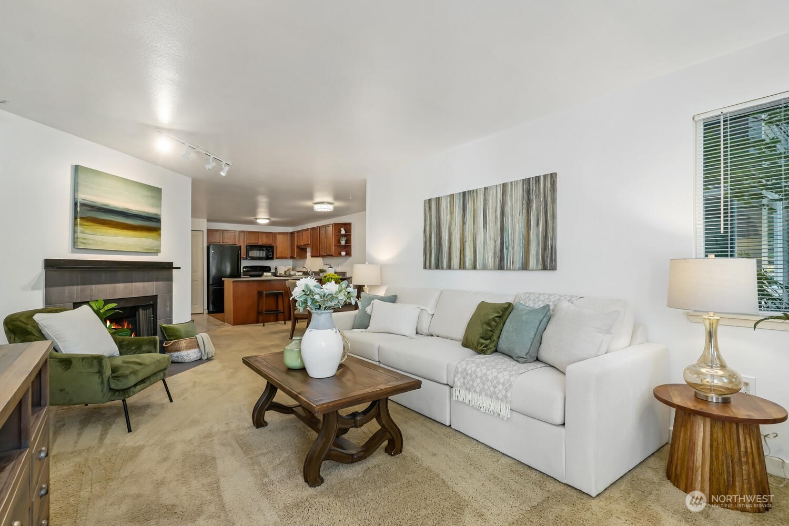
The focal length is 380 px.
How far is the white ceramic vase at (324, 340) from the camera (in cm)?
222.3
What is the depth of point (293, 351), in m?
2.422
